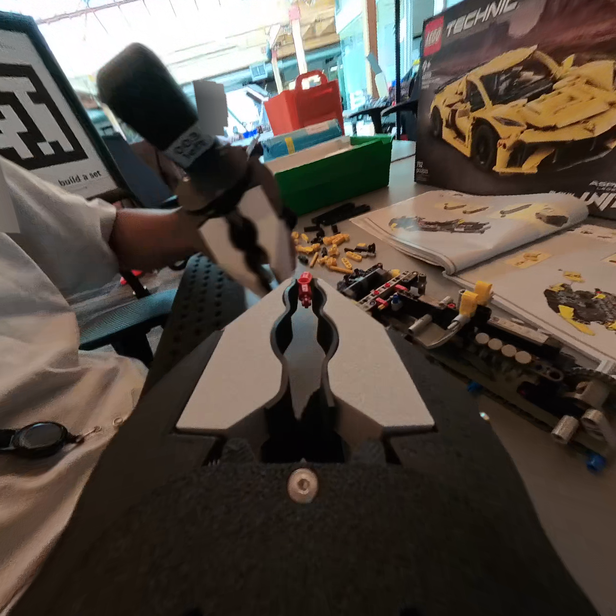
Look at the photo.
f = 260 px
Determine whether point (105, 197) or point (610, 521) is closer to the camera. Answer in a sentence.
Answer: Looking at point (105, 197) and point (610, 521), what sits nearer the lens is point (610, 521).
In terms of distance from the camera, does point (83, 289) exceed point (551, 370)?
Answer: Yes.
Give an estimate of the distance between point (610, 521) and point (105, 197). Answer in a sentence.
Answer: Point (610, 521) and point (105, 197) sit about 829mm from each other.
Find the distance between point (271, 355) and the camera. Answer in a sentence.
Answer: The camera is separated from point (271, 355) by 84mm.
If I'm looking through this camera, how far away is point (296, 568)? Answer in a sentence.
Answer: The camera sees point (296, 568) at a depth of 40mm.
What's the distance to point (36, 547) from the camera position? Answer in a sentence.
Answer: From the viewpoint of this photo, point (36, 547) is 161mm away.
